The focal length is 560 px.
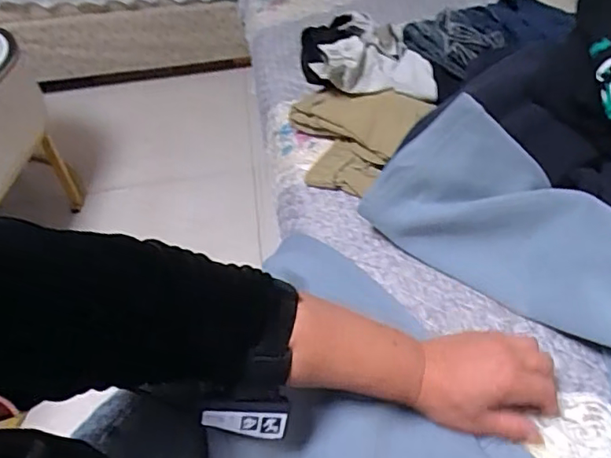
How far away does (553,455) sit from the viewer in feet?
1.455

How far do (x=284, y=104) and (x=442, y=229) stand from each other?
0.459 metres

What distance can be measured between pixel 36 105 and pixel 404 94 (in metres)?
0.982

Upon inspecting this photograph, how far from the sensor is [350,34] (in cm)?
80.4

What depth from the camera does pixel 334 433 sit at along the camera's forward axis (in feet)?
1.517

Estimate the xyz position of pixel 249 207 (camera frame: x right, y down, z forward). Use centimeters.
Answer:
(-15.5, -6.3, 164.1)

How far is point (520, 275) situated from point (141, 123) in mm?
1482

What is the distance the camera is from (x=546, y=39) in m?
0.797

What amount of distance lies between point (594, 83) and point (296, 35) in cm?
67.1

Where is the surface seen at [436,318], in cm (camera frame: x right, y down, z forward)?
(13.5, 9.2, 56.0)

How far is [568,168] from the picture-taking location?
1.989ft

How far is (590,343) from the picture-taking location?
1.633ft

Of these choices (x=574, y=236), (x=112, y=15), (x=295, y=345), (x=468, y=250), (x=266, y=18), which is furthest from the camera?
(x=112, y=15)

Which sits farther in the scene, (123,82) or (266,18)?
(123,82)

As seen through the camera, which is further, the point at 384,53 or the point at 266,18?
the point at 266,18

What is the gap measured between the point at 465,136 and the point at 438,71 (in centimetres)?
25.0

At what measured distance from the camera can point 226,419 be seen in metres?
0.431

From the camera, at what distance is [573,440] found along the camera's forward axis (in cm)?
44.5

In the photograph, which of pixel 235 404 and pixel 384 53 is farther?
pixel 384 53

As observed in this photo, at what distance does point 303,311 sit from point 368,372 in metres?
0.069

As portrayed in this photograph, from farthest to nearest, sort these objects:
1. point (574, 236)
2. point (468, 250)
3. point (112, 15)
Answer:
point (112, 15), point (468, 250), point (574, 236)

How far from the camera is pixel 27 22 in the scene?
169.7cm

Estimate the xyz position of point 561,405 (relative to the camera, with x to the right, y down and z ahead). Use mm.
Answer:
(229, 159, 471)
